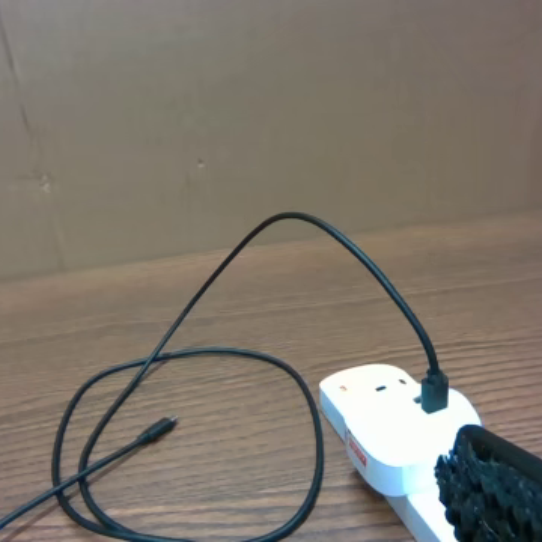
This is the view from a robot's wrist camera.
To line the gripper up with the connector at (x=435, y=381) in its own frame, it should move 115 mm right and 89 mm down.
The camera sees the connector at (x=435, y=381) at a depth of 256 mm.
